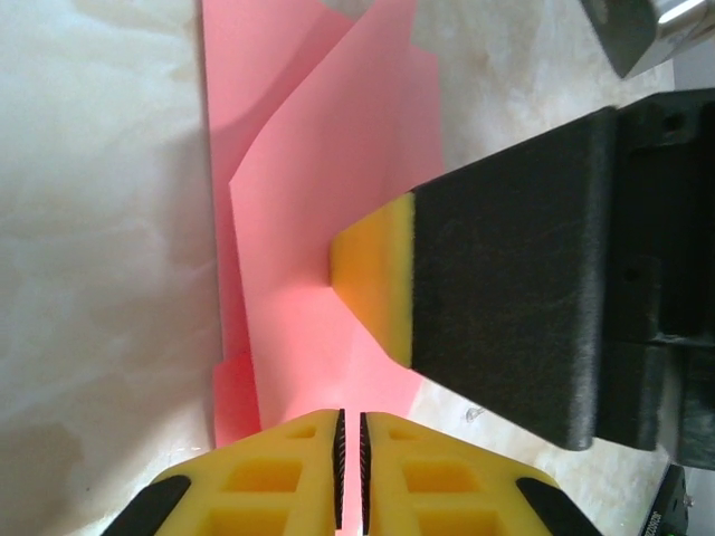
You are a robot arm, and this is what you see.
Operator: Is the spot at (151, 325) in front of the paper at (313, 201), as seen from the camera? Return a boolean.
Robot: True
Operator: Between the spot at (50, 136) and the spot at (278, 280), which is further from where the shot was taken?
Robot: The spot at (278, 280).
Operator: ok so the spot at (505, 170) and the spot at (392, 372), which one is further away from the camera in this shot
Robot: The spot at (392, 372).
